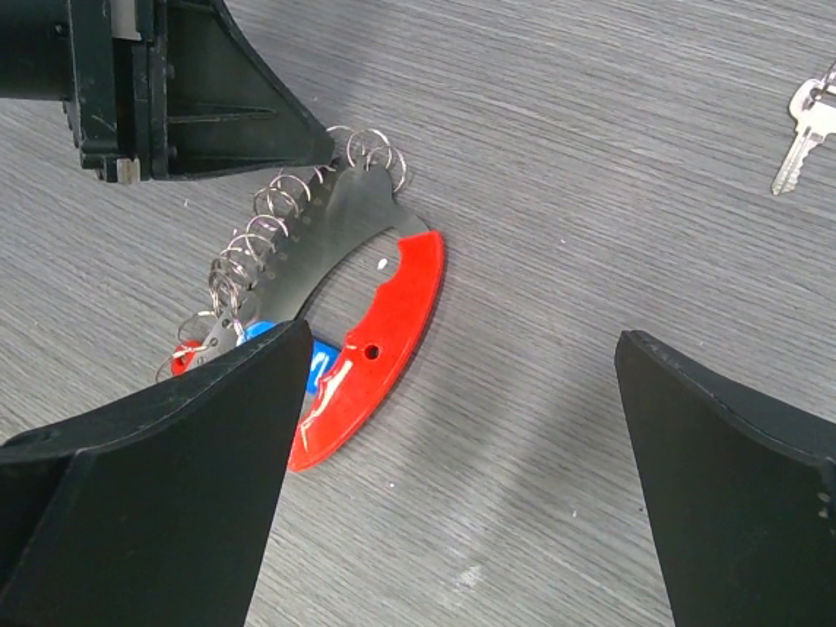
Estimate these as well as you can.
Were the photo printed and hung upside down on a wall, which of the silver key at 820,119 or the red curved tag at 377,348 would be seen nearer the ceiling?
the red curved tag
If I tell a helper to swap the silver key at 820,119 with the red curved tag at 377,348, in which direction would they carry the red curved tag at 377,348 across the image, right or left?
right
Scanning the photo from right to left, which object comes up first: the blue tag at 329,352 or the silver key at 820,119?
the silver key
